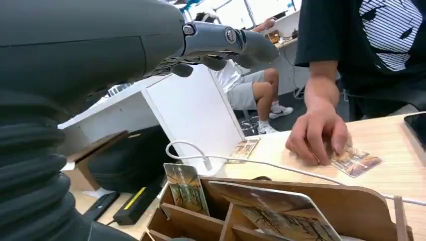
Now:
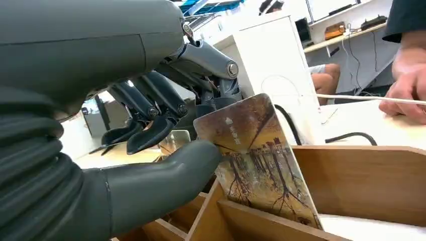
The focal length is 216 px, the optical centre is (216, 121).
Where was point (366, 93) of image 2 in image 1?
[303, 94]
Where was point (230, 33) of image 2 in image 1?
[133, 89]
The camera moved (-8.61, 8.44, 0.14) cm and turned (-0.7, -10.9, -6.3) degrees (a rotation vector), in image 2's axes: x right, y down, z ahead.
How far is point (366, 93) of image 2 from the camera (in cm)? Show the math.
In image 1: (303, 94)
Lens distortion: small
With the camera's turn undone = (303, 94) rotated by (0.7, 10.9, 6.3) degrees = (359, 102)
Disparity in y = 102 − 93 = 9 px, too small to triangulate
Depth by eye ≈ 202.0 cm
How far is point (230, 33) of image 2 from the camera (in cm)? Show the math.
In image 1: (133, 89)
Lens distortion: small
With the camera's turn undone = (133, 89) rotated by (0.7, 10.9, 6.3) degrees = (181, 82)
Disparity in x = 181 − 230 = -49 px
Pixels from centre = 181 − 216 = -35 px
Depth = (focal length × move right − pixels from centre × move ahead) ÷ disparity = (216 × (-8.61) − (-35) × 0.14) ÷ (-49) = (-1859.76 − (-4.9)) ÷ (-49) = -1854.86 ÷ (-49) = 37.9 cm
